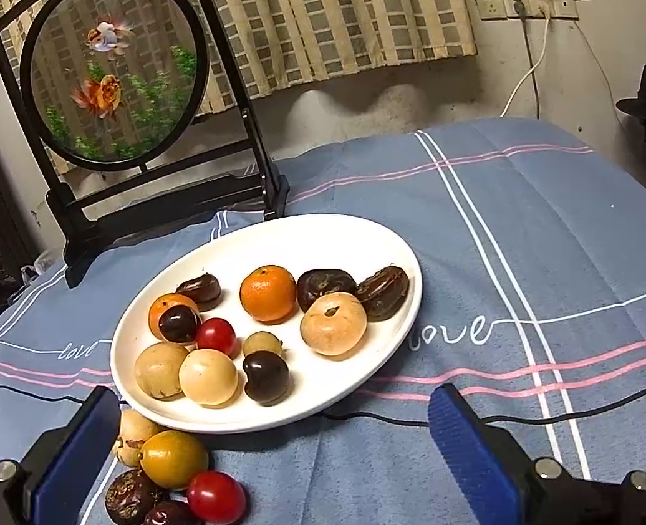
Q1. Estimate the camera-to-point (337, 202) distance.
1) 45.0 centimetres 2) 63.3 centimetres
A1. 1) 45.0 centimetres

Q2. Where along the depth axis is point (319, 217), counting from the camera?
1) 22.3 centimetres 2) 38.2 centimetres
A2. 2) 38.2 centimetres

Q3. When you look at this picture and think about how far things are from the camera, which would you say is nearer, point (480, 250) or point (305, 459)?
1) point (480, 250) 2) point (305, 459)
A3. 2) point (305, 459)

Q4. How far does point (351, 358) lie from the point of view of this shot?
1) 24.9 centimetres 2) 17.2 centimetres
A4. 1) 24.9 centimetres

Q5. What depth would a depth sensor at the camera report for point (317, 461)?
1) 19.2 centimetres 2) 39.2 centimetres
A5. 1) 19.2 centimetres

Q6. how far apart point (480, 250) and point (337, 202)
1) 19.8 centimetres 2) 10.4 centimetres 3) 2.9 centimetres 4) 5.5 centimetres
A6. 1) 19.8 centimetres

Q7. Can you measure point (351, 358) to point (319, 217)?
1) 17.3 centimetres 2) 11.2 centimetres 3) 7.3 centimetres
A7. 1) 17.3 centimetres

